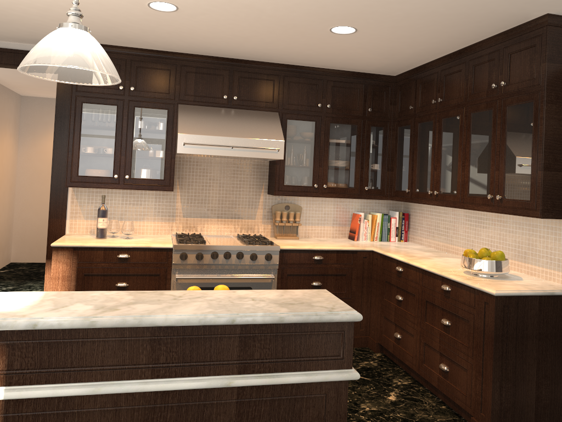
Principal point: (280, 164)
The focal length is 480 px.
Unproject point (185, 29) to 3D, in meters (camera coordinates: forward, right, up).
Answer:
(3.66, -0.72, 1.02)

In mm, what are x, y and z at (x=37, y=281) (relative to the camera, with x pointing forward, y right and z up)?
(6364, -3204, -1520)

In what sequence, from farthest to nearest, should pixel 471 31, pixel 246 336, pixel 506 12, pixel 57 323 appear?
pixel 471 31 > pixel 506 12 > pixel 246 336 > pixel 57 323

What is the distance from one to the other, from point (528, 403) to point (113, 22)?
374 centimetres

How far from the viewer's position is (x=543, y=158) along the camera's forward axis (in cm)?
296

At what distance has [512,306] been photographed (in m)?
2.87

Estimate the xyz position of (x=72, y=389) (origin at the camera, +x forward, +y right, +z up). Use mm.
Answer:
(1328, -572, -614)

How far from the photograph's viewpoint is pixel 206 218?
4.72 metres

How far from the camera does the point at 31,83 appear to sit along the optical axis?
639 centimetres

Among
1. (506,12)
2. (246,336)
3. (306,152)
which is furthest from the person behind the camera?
(306,152)

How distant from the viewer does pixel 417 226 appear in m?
4.92

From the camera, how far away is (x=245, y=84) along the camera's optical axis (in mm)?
4539

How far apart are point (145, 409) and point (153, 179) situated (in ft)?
10.1

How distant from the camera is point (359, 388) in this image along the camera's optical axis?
354 centimetres

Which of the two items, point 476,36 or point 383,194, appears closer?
point 476,36

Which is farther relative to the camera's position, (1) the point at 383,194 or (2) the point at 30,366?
(1) the point at 383,194

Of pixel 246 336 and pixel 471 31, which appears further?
pixel 471 31

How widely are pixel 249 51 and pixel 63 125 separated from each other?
6.00 feet

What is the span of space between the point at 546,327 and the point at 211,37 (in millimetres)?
3075

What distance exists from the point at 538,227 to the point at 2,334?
10.7 feet

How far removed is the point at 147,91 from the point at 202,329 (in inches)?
128

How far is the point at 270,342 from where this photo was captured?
4.89ft

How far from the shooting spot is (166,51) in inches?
171
